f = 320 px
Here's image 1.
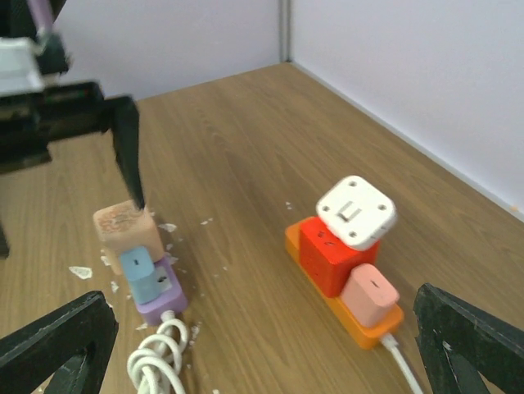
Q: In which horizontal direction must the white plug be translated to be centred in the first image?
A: left
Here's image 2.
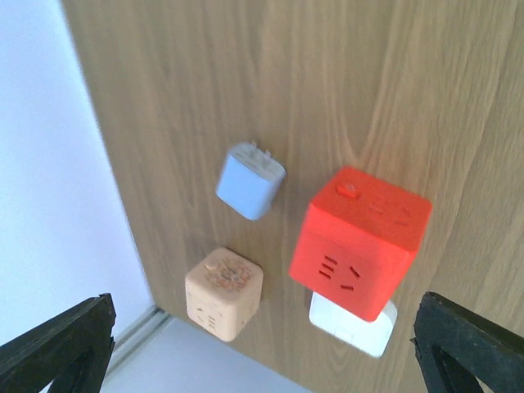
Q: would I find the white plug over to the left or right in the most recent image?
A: right
